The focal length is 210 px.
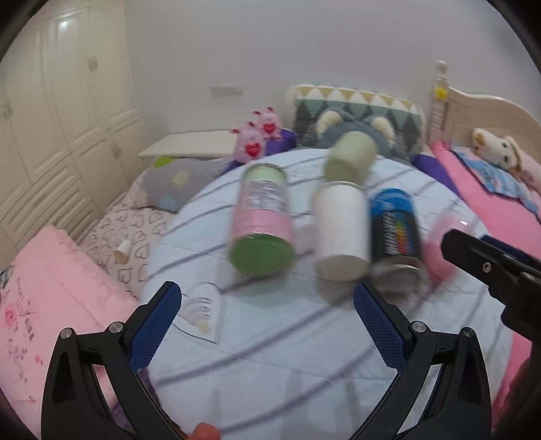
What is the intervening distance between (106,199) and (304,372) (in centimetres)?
186.6

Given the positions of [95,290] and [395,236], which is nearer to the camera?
[395,236]

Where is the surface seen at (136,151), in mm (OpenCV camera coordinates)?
(-1174, -646, 1553)

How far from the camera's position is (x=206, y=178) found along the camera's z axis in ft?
3.170

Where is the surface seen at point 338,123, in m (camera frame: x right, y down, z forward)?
(0.319, -0.435, 0.806)

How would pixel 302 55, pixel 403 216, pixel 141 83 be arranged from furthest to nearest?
pixel 141 83 > pixel 302 55 > pixel 403 216

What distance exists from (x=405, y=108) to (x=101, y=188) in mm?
2134

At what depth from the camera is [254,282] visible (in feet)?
0.684

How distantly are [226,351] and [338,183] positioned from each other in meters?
0.199

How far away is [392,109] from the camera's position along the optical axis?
0.771 metres

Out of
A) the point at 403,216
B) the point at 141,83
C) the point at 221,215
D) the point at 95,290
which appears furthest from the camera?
the point at 141,83

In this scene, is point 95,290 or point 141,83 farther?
point 141,83

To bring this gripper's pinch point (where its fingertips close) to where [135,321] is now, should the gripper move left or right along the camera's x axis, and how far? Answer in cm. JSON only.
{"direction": "left", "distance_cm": 5.5}

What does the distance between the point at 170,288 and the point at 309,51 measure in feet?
4.096

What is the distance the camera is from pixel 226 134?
129.8 centimetres

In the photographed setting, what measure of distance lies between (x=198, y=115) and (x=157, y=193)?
72.0 centimetres

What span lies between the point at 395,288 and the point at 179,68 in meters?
1.677

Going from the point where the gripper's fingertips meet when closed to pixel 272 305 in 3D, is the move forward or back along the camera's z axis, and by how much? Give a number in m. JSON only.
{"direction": "forward", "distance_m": 0.057}

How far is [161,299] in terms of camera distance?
0.087m

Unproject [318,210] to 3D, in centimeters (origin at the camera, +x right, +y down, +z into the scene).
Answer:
(5.5, -1.2, 21.1)

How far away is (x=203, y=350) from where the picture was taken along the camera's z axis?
0.508 feet

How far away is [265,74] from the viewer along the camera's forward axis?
1015mm

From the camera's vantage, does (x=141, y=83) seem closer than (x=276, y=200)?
No

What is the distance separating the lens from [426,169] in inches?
25.92

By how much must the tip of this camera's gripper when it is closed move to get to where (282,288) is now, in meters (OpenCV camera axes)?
(0.016, 0.031, 0.071)

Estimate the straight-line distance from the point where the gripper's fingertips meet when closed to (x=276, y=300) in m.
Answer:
0.074

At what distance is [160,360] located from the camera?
144mm
